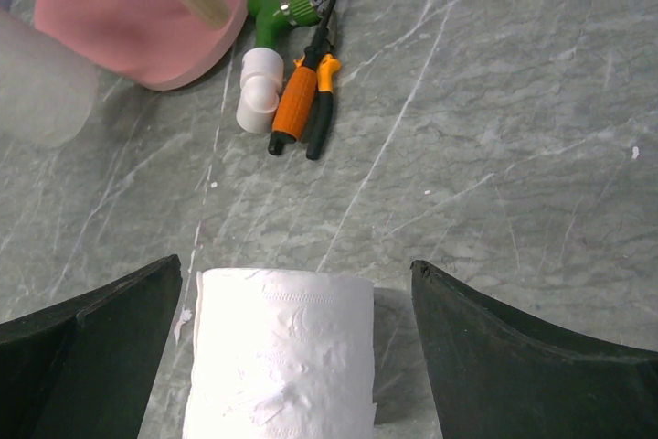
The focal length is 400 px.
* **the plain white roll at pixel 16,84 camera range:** 33.6 centimetres
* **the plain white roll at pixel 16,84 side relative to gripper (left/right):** left
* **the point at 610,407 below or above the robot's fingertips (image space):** below
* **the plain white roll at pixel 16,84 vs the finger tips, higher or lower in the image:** higher
